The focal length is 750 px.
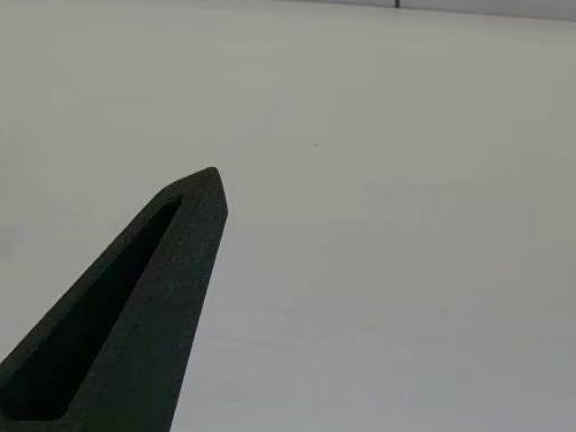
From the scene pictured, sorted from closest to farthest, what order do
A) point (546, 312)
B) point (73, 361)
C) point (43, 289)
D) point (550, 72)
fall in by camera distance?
point (73, 361), point (546, 312), point (43, 289), point (550, 72)

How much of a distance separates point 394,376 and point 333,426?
39mm

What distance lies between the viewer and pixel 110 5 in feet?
2.367

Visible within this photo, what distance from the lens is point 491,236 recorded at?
428mm

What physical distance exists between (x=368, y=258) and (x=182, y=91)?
0.776ft

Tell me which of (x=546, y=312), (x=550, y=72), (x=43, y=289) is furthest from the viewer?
(x=550, y=72)

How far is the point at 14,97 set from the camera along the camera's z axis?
0.602 metres

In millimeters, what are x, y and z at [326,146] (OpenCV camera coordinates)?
(28, -47, 515)

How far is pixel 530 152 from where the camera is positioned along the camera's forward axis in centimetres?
48.6

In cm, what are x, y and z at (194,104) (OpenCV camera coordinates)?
(-6.5, -8.2, 57.2)

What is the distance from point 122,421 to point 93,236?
39.0 cm

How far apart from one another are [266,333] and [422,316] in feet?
0.264

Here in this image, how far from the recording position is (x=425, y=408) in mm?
343

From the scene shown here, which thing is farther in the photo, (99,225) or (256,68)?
(256,68)

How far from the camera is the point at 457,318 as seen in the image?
38.2 cm

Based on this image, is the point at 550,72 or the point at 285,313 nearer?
the point at 285,313

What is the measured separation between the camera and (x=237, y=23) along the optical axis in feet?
2.198

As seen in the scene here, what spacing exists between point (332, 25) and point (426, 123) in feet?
0.571

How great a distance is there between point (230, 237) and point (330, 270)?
0.065 m

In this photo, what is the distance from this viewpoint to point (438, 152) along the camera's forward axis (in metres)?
0.496

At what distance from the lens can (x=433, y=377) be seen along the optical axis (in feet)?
1.167

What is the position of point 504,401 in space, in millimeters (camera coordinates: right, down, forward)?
(102, 88, 340)

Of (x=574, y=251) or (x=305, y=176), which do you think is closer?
(x=574, y=251)
